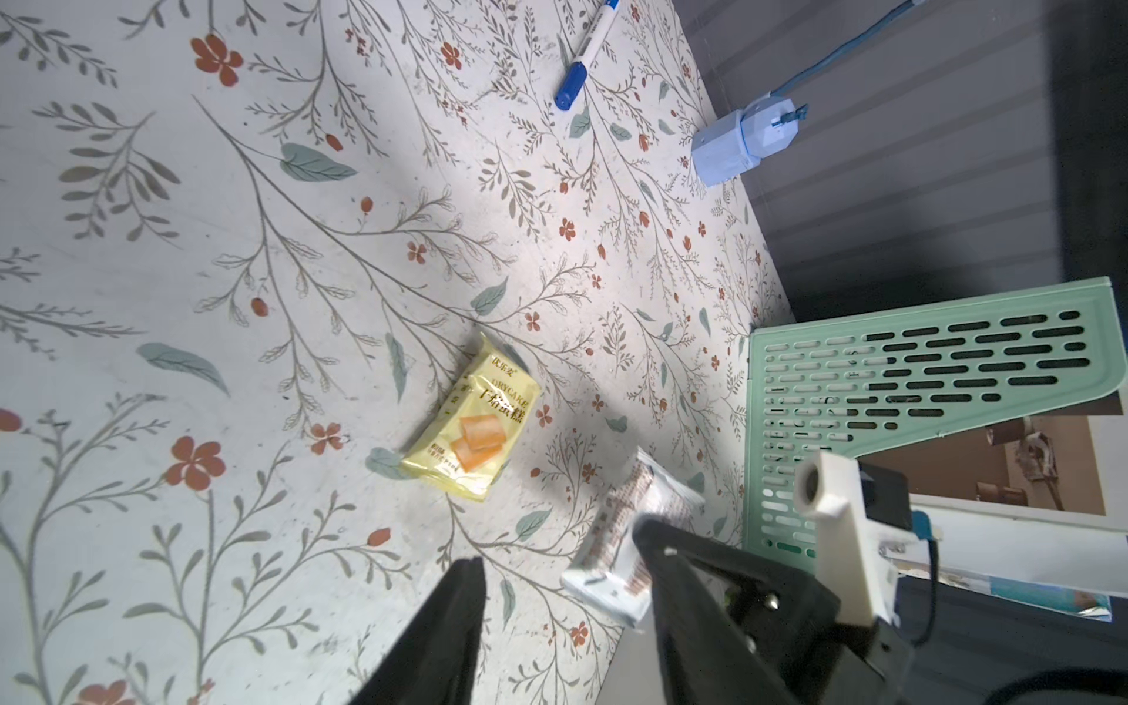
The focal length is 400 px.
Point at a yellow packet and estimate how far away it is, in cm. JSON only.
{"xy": [460, 453], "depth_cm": 21.4}
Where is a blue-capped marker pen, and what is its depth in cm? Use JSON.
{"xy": [577, 74], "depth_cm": 31.3}
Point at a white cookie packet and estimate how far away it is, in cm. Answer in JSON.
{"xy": [605, 576], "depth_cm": 19.9}
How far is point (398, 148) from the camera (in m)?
0.225
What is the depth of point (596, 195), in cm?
33.6
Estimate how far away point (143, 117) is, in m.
0.157
